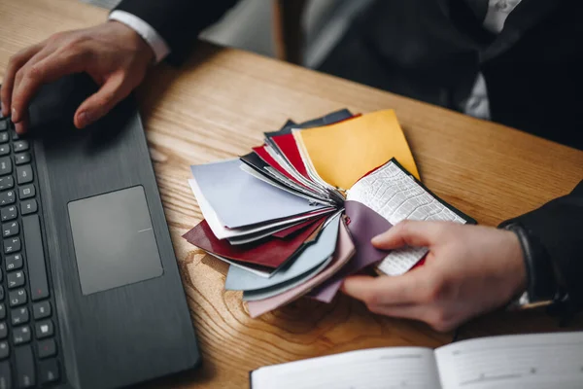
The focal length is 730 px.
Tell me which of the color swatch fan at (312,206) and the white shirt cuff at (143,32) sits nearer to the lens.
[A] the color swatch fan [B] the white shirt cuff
[A] the color swatch fan
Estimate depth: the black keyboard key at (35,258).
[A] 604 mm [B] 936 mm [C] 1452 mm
[A] 604 mm
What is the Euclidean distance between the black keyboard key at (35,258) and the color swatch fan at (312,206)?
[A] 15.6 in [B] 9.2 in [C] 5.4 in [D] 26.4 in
[B] 9.2 in
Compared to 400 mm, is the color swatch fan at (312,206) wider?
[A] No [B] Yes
[A] No
